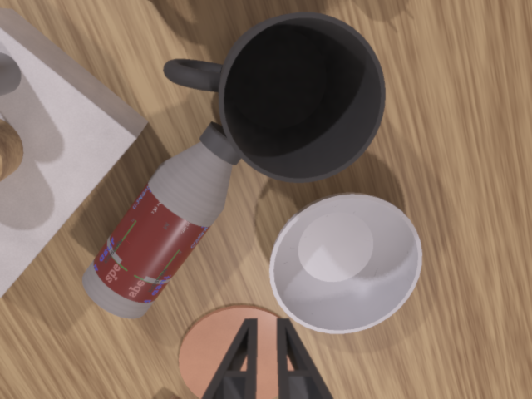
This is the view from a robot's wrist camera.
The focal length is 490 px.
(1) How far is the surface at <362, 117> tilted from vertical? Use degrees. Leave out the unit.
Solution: 0
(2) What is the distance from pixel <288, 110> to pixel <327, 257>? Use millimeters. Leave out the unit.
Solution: 119
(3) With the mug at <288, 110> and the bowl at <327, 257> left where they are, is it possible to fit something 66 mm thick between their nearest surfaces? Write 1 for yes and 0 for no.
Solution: 0
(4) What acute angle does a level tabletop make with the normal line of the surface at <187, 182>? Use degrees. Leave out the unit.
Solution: 59
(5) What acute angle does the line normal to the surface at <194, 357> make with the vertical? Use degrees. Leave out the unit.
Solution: 0
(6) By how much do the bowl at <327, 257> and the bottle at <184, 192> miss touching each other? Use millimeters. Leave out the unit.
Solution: 42
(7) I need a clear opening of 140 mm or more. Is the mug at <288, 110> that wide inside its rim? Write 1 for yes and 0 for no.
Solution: 0
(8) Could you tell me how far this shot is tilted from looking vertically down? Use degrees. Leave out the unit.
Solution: 20
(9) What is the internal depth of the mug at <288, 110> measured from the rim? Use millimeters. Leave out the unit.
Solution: 102
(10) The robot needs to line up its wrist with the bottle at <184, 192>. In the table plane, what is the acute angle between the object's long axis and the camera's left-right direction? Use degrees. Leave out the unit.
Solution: 53
